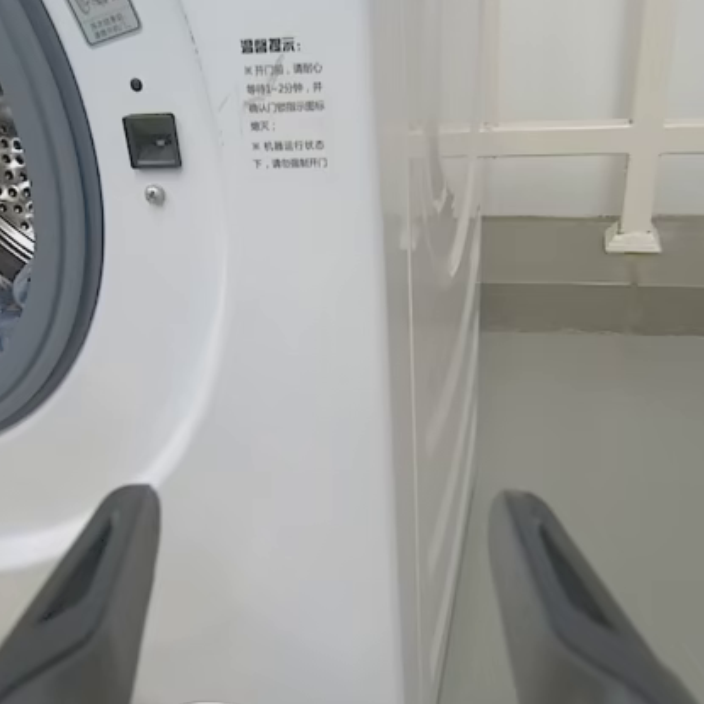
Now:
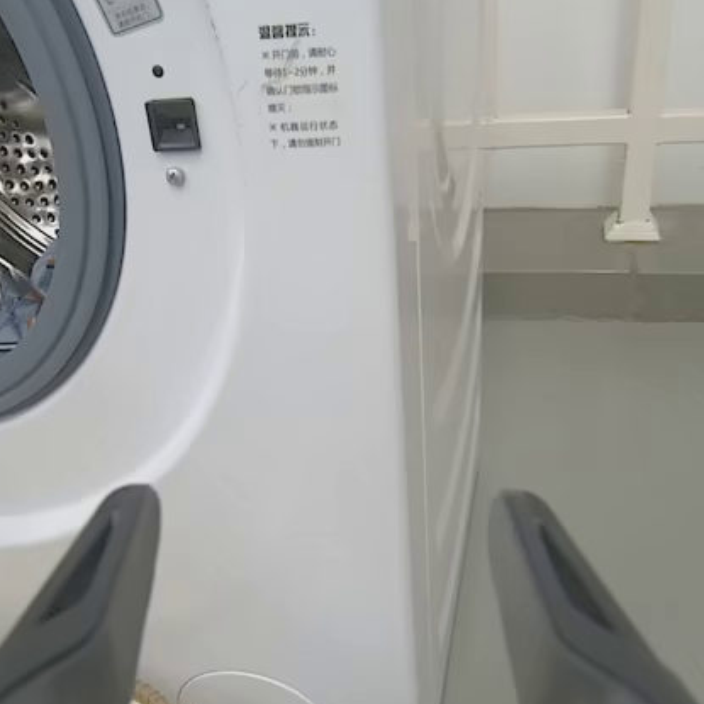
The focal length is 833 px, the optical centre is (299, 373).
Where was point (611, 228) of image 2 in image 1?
[612, 238]
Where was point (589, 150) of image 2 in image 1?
[590, 159]
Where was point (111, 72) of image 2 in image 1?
[86, 84]
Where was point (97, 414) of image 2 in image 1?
[75, 438]
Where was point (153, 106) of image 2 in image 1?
[131, 120]
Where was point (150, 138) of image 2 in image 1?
[127, 154]
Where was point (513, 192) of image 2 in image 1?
[512, 200]
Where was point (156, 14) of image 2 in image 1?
[135, 25]
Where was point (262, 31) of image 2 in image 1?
[244, 45]
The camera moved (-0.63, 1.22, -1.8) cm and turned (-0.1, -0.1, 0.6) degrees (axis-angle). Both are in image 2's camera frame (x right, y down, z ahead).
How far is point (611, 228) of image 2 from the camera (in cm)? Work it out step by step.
In image 1: (612, 238)
Lens distortion: small
Without the rotation = (612, 238) rotated by (0.1, 0.1, -0.6) degrees = (612, 233)
Parallax in y = 233 - 228 = 5 px, too small to triangulate
Depth ≈ 111.1 cm
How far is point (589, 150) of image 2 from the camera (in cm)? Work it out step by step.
In image 1: (590, 159)
Lens distortion: small
Without the rotation = (590, 159) rotated by (0.1, 0.1, -0.6) degrees = (589, 154)
Parallax in y = 154 - 150 = 4 px, too small to triangulate
Depth ≈ 112.1 cm
